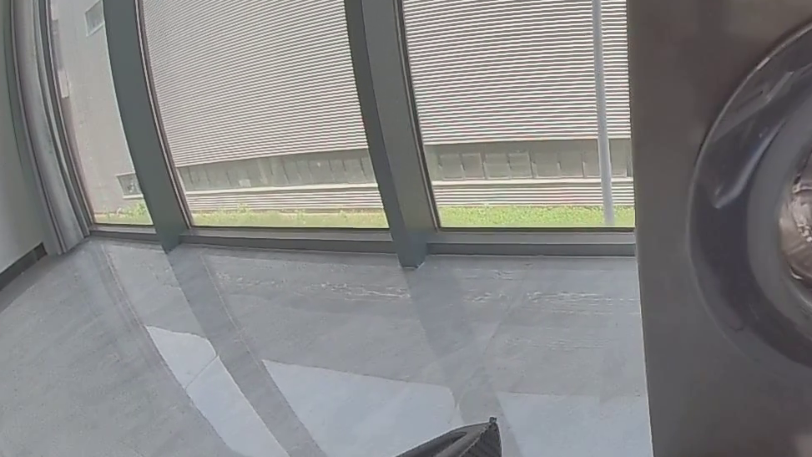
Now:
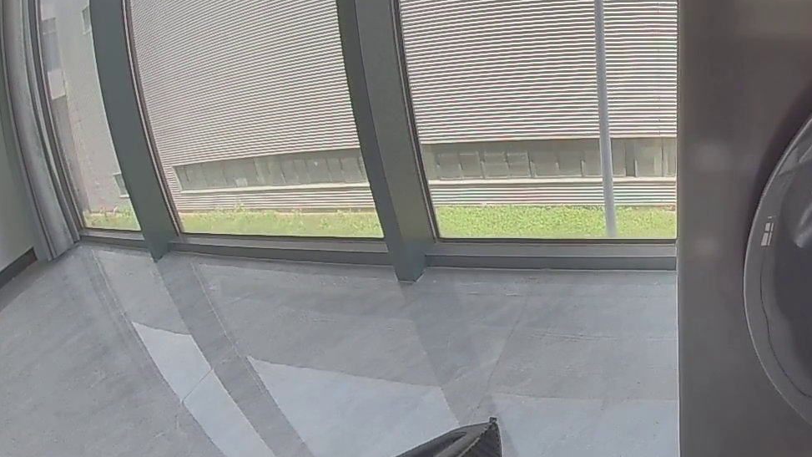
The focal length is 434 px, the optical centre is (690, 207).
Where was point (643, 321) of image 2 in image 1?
[629, 301]
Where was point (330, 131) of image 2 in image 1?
[335, 129]
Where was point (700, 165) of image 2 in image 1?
[648, 149]
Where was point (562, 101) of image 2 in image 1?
[562, 100]
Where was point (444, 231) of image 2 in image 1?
[446, 222]
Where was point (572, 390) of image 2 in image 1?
[560, 362]
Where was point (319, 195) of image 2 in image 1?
[322, 194]
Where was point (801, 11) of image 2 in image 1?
[724, 13]
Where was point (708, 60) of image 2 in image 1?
[649, 56]
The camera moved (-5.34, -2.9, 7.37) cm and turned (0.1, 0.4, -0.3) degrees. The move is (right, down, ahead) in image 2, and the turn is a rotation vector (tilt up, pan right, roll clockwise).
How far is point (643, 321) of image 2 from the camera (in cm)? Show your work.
Same point in image 1: (629, 301)
Lens distortion: small
With the camera's turn undone = (629, 301) rotated by (-0.1, -0.4, 0.3) degrees = (625, 302)
Disparity in y = 302 − 321 = -19 px
Pixels from centre = 302 − 207 = 95 px
Depth = (focal length × move down − pixels from centre × move ahead) ÷ disparity = (434 × (-2.9) − 95 × 7.37) ÷ (-19) = (-1258.6 − 700.15) ÷ (-19) = -1958.75 ÷ (-19) = 103.1 cm
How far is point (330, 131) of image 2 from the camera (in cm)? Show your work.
Same point in image 1: (335, 129)
Lens distortion: too large to triangulate
Depth ≈ 109.0 cm
